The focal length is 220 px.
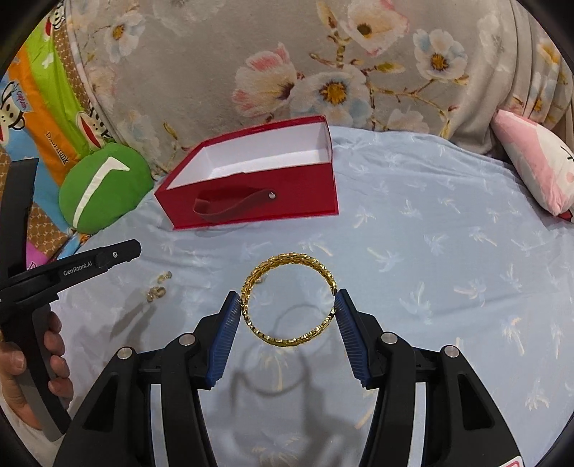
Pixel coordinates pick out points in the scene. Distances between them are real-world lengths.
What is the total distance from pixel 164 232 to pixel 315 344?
0.375 m

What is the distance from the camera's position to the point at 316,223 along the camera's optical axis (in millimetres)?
343

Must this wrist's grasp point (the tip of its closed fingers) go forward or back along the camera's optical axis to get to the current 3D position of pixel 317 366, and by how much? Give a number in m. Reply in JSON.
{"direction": "forward", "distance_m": 0.048}

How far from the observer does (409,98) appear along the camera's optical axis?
16.99 inches

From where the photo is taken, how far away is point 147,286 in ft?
0.973

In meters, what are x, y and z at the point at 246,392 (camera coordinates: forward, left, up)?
(0.166, 0.038, -0.137)

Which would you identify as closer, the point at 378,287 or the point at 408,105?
the point at 378,287

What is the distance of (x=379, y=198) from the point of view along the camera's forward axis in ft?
1.200

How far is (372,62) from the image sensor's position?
1.246 feet

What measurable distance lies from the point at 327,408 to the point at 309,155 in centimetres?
49.6

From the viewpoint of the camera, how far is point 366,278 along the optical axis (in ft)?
0.801

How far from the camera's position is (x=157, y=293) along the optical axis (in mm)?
282

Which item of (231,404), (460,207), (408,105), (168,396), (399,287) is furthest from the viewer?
(408,105)

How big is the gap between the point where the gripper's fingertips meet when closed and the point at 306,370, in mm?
93

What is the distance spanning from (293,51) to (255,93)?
14.7 centimetres

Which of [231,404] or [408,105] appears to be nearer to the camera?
[231,404]

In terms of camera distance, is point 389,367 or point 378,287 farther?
point 378,287

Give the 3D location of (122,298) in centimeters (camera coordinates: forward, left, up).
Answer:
(28.4, 27.3, -9.4)

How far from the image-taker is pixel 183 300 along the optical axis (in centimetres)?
26.5

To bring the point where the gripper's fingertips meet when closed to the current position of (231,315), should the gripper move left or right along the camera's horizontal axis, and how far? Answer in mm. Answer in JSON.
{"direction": "left", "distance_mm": 28}

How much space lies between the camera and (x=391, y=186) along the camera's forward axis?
38.9cm

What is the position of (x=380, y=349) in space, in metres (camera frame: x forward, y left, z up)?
(0.071, -0.034, -0.040)

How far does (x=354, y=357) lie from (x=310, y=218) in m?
0.289

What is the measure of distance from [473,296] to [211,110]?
2.229ft

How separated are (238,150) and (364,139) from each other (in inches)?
12.67

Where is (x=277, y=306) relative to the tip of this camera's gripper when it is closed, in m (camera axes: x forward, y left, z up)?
(0.109, 0.014, -0.035)

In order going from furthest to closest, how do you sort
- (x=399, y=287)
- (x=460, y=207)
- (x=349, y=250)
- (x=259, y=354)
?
(x=460, y=207) → (x=349, y=250) → (x=399, y=287) → (x=259, y=354)
